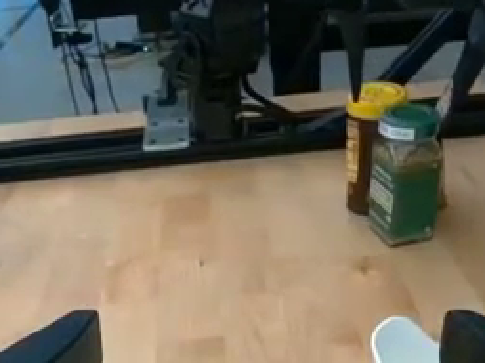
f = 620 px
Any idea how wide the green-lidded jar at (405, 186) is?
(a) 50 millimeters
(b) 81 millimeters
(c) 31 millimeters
a

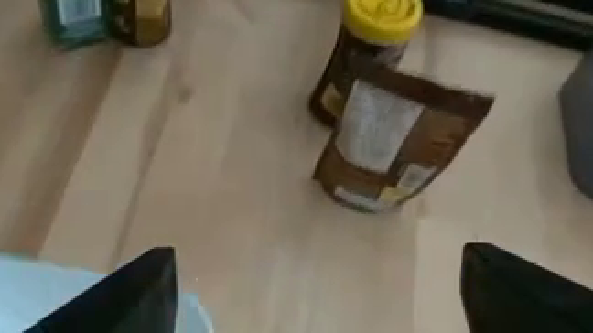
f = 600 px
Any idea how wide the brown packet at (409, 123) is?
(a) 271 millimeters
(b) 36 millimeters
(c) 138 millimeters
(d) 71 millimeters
d

